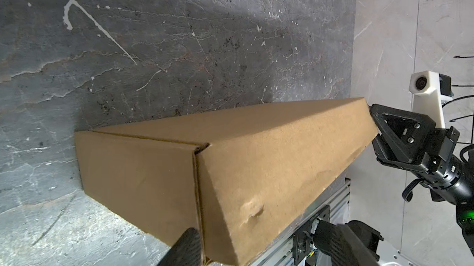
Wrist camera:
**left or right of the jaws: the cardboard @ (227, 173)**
Left.

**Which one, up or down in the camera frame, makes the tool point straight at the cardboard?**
Up.

